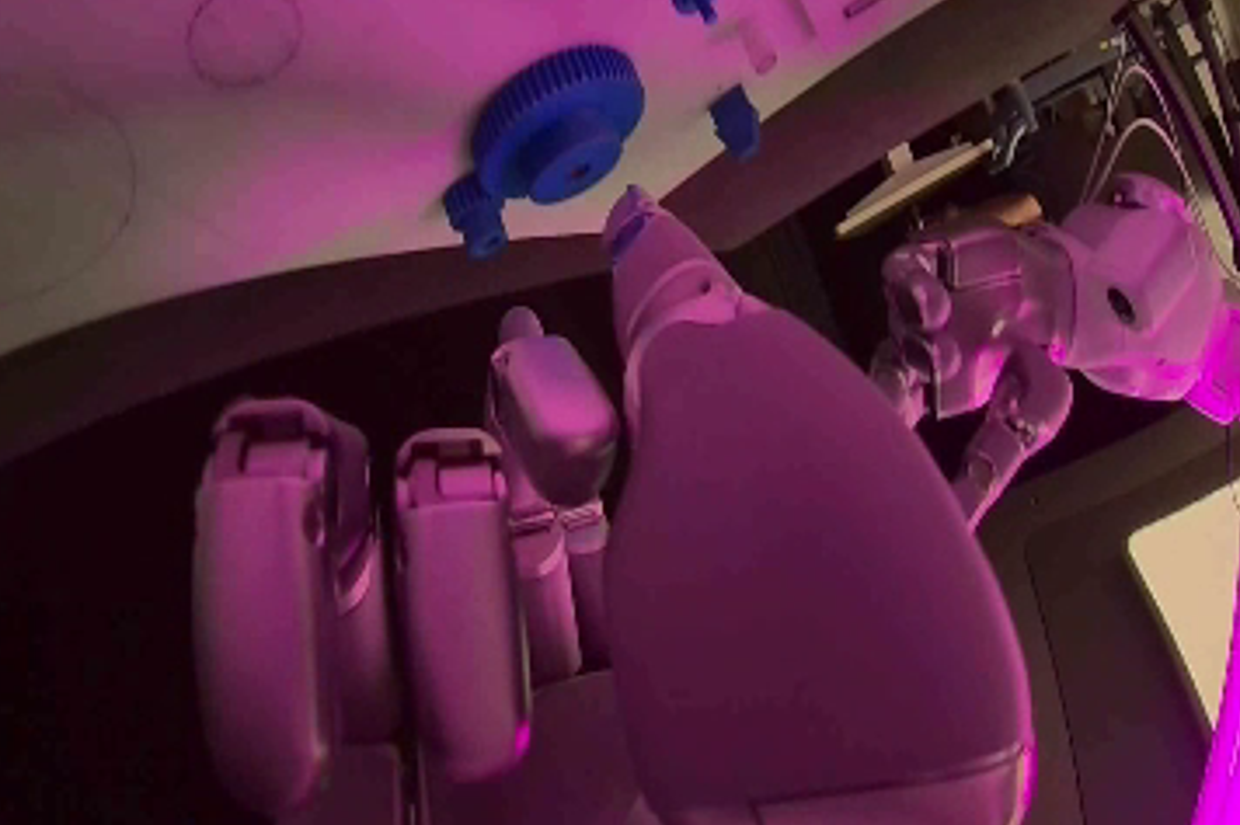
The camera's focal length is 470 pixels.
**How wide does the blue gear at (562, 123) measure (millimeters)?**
Roughly 55 mm.

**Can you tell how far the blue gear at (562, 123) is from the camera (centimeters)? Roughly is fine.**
Roughly 13 cm.

